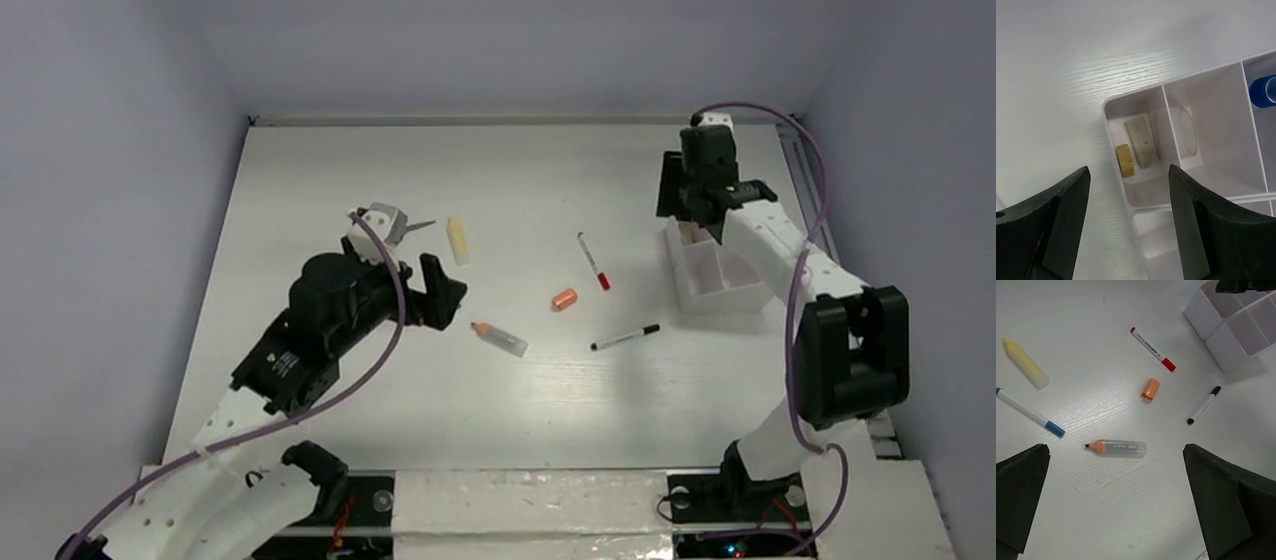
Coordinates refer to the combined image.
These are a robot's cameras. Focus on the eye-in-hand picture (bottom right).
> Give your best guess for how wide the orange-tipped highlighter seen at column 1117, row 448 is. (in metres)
0.027
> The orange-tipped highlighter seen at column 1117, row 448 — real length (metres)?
0.103
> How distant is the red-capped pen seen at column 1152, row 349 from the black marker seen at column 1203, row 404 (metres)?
0.154
